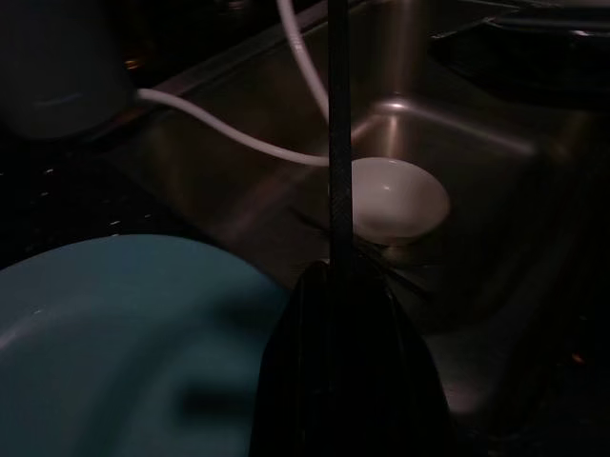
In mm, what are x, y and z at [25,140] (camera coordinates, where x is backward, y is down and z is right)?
(-319, -70, -230)

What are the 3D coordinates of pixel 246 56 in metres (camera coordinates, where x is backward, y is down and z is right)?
(-0.443, -0.193, -0.067)

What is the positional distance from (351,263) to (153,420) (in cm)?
11.4

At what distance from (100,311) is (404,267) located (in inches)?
14.11

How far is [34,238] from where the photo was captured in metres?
0.24

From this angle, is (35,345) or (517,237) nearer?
(35,345)

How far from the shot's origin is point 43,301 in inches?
7.35

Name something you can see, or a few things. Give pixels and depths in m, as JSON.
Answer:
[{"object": "white bowl", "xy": [396, 195], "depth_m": 0.525}, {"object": "stick", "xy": [338, 143], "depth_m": 0.103}]

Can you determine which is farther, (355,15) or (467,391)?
(355,15)

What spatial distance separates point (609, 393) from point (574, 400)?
1.4 cm

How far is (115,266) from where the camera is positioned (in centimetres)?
19.3

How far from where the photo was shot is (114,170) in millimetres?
287

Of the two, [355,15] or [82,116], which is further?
[355,15]

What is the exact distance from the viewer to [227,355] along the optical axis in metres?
0.17

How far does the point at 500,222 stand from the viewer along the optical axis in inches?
19.41

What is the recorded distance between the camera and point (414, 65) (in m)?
0.60

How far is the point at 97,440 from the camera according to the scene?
0.15 metres

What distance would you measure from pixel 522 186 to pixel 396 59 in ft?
0.86
